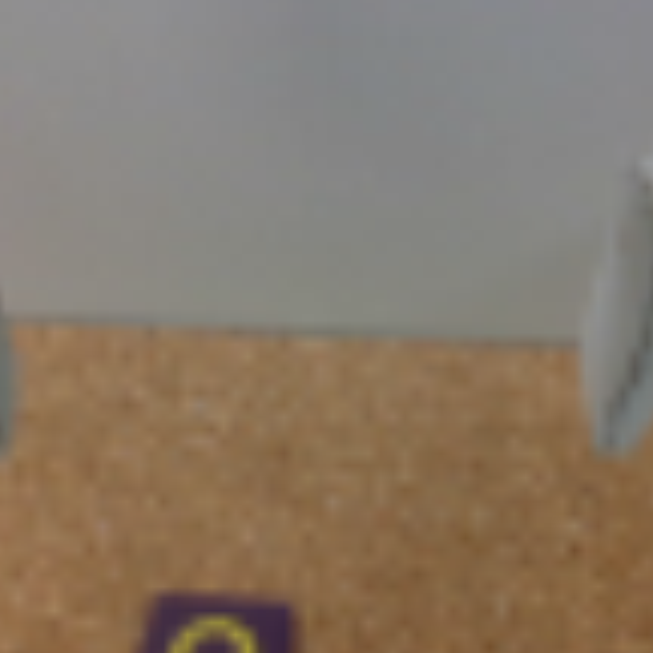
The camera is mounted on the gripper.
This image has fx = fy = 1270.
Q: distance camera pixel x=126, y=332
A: 41.3 cm, roughly.
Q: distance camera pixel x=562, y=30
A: 35.4 cm, roughly.
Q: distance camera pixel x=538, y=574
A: 33.5 cm, roughly.
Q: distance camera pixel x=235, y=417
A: 38.3 cm, roughly.
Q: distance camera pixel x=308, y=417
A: 38.2 cm, roughly.
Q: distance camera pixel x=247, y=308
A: 41.9 cm, roughly.
